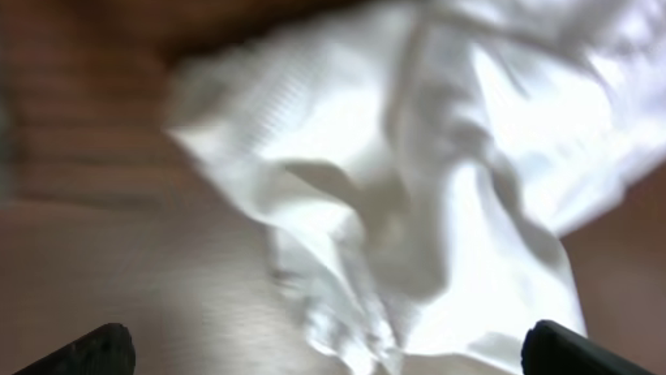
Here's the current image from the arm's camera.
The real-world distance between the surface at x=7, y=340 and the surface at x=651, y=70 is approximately 0.370 m.
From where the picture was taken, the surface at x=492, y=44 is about 0.212 m away.
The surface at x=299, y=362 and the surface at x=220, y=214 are 0.099 m apart.
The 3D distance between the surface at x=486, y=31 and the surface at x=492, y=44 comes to 0.007 m.
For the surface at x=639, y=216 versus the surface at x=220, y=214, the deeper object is the surface at x=639, y=216.
